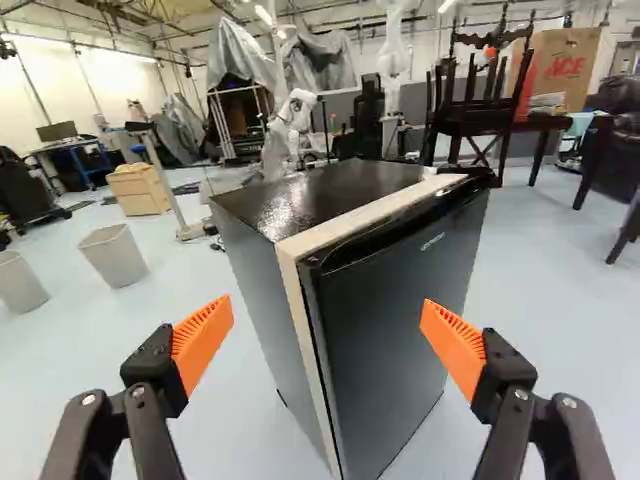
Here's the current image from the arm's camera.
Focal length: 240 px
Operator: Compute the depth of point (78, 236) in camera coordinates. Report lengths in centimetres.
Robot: 277.9
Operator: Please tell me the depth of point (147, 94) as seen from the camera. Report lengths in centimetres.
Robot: 603.0
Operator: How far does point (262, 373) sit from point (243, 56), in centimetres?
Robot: 498.2
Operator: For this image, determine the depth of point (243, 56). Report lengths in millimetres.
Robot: 3999
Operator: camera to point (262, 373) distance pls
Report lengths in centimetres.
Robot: 103.3
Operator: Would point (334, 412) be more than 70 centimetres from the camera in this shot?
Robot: nope
